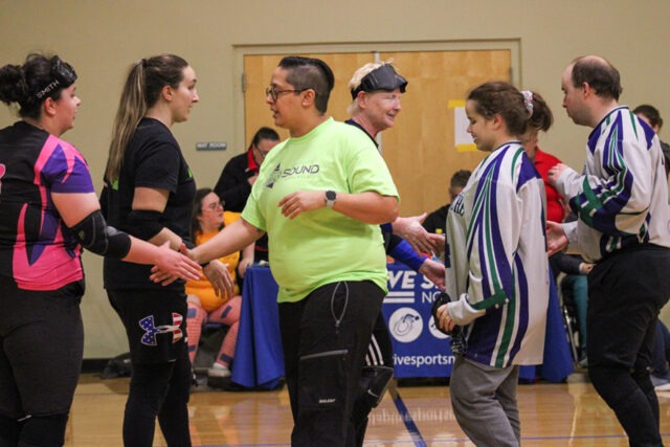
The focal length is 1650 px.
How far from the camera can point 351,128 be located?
5.69 m

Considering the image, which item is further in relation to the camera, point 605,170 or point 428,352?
point 428,352

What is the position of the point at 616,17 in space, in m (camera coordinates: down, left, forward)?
(-1.76, -2.40, 14.08)

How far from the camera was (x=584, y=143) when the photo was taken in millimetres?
14062

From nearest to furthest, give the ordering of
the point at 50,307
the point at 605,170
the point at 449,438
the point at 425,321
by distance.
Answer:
the point at 50,307 → the point at 605,170 → the point at 449,438 → the point at 425,321

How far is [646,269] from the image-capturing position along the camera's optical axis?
648 cm

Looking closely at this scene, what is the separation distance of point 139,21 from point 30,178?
8.99 m

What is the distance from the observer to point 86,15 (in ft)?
46.2

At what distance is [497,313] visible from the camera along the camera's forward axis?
220 inches

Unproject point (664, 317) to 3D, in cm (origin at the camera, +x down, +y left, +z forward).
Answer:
(79, -277, 1386)

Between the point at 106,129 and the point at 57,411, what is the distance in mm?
9165

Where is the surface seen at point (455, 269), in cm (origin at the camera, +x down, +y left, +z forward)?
(16, -43, 587)

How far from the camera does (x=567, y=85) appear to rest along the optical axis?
6.81m

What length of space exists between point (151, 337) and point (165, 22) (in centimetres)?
833

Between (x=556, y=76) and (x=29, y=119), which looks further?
(x=556, y=76)

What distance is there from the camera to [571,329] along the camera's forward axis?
41.9 ft

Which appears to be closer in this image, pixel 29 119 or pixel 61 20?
pixel 29 119

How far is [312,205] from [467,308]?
725mm

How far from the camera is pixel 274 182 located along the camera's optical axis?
222 inches

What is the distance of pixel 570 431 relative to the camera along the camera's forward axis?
357 inches

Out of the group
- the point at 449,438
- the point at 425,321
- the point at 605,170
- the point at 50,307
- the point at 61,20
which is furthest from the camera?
the point at 61,20

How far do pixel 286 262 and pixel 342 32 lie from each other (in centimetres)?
876

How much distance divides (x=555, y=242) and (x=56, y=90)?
2.38 meters
